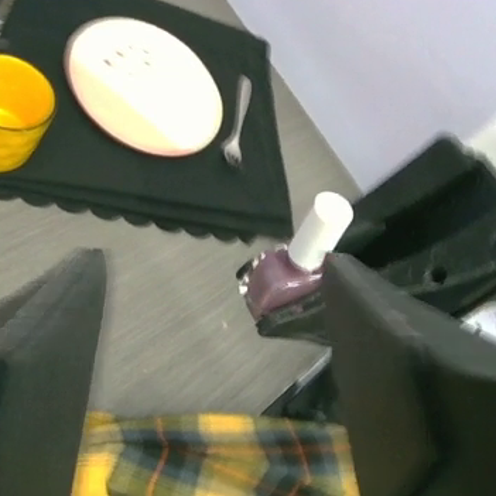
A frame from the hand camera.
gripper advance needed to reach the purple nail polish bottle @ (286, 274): 4.2 cm
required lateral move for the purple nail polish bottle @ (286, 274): Right
